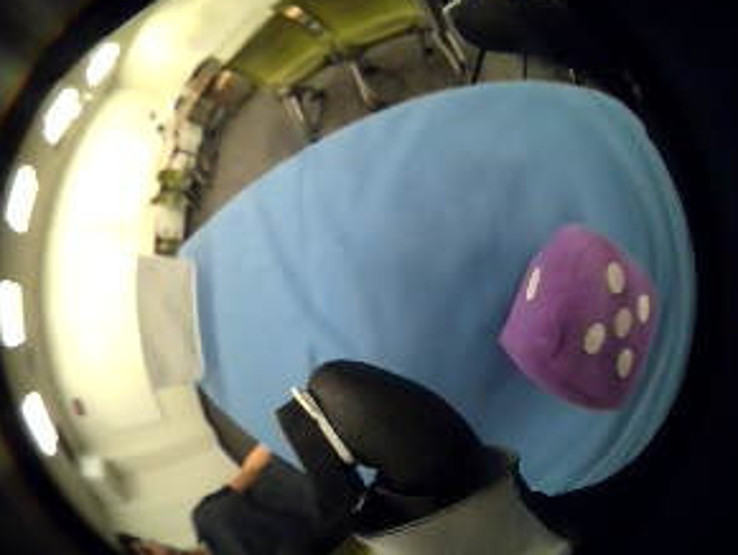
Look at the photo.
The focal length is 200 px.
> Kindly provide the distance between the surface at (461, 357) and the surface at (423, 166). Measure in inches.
About 5.8 inches.
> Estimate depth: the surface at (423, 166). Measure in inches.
Close to 5.7 inches.
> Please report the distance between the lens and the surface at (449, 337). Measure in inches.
The camera is 5.7 inches from the surface at (449, 337).
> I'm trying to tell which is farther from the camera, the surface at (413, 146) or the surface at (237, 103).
The surface at (237, 103) is the more distant one.
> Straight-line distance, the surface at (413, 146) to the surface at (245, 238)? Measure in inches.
Around 10.3 inches, point to point.
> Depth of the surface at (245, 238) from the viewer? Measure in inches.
It's roughly 10.3 inches from the lens.
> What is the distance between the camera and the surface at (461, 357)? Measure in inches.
That's 5.5 inches.
